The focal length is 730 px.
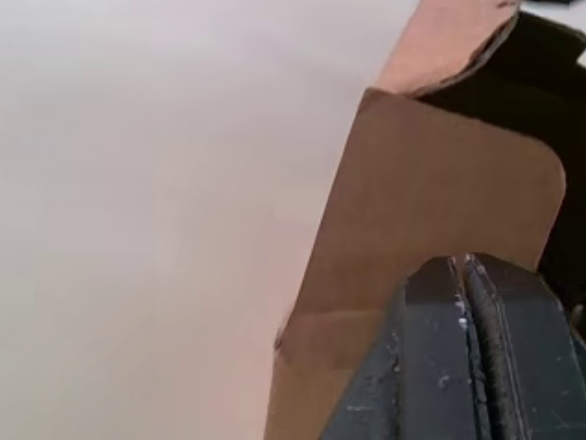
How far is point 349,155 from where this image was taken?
10.5cm

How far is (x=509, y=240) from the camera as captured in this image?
0.340 feet

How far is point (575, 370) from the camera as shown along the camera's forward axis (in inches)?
2.55

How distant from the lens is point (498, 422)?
63 mm

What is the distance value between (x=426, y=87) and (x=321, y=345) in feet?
0.142

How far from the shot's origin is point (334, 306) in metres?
0.113

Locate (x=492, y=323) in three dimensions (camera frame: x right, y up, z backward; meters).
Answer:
(0.021, -0.011, -0.073)

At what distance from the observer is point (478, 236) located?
0.104m

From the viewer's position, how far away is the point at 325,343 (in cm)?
11.5

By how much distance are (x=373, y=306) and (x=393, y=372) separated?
0.137ft

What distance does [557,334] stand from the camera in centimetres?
6.9

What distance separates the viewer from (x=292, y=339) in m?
0.116

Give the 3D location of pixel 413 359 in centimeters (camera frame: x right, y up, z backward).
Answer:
(1.1, -1.3, -6.8)

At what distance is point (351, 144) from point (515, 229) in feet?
0.089

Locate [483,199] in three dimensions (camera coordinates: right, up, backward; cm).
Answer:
(2.8, 0.3, -10.3)
